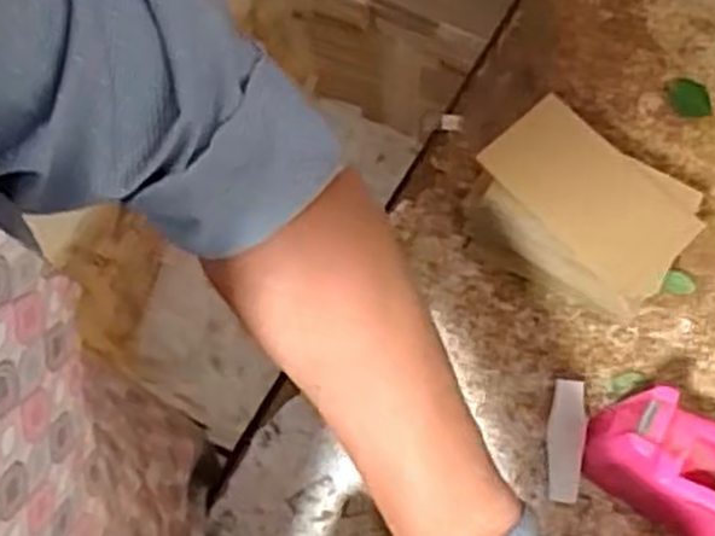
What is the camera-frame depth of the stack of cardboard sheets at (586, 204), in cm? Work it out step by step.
Edges: (484, 147), (668, 272)
True size across the view ~ 16.3 cm
Apparent size = sqrt((668 - 484)**2 + (272 - 147)**2) = 222 px
Focal length ~ 920 px
Distance from the camera = focal length * true size / apparent size = 920 * 16.3 / 222 = 67.5 cm
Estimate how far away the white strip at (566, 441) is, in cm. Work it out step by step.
Edges: (573, 379), (557, 502)
True size across the view ~ 8.9 cm
Apparent size = sqrt((573 - 557)**2 + (502 - 379)**2) = 124 px
Distance from the camera = focal length * true size / apparent size = 920 * 8.9 / 124 = 66.0 cm
